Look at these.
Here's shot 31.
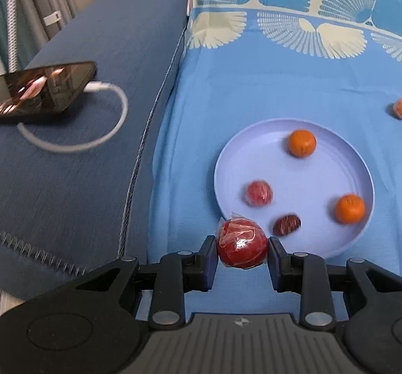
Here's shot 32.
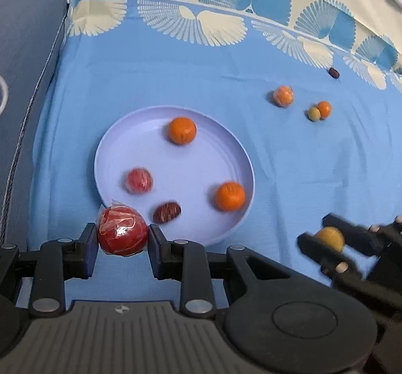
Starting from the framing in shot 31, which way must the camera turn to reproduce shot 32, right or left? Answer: right
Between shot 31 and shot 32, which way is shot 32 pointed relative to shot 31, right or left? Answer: right
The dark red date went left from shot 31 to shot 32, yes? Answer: yes
